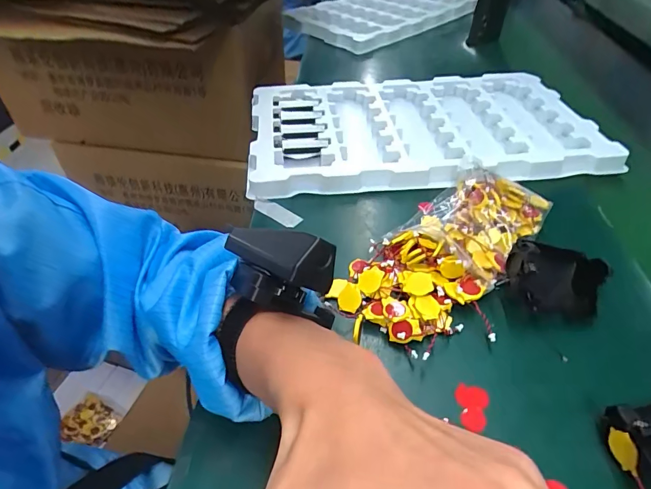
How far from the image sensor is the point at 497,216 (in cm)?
38.8

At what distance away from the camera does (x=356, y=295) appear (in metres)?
0.333

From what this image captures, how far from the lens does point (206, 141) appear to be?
847 mm

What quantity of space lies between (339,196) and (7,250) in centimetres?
29.8

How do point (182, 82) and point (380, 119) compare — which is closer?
point (380, 119)

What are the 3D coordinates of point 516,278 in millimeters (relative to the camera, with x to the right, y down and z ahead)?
(155, 28, 332)

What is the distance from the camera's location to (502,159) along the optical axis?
0.455m

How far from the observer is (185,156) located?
0.863 meters

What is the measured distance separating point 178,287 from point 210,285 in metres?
0.045

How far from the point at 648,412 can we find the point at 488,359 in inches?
4.17

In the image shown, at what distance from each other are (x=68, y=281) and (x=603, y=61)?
4.176 ft

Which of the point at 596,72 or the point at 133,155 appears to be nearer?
the point at 133,155

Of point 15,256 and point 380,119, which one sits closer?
point 15,256

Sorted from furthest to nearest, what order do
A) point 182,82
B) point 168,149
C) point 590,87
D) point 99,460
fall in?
point 590,87 → point 168,149 → point 182,82 → point 99,460

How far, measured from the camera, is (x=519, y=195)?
0.408 m

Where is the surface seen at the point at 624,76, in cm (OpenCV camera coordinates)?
(81.1, -45.5, 110.9)

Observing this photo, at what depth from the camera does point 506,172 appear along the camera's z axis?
449 mm

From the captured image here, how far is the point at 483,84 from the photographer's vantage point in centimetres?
58.1

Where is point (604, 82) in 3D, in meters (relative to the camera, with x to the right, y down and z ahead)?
(0.725, -0.421, 1.061)

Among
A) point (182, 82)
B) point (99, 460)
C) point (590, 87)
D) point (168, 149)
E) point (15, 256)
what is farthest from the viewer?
point (590, 87)

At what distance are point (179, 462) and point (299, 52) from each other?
119.2 cm

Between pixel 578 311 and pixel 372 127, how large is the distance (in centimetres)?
32.8

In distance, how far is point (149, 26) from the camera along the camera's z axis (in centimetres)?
60.5
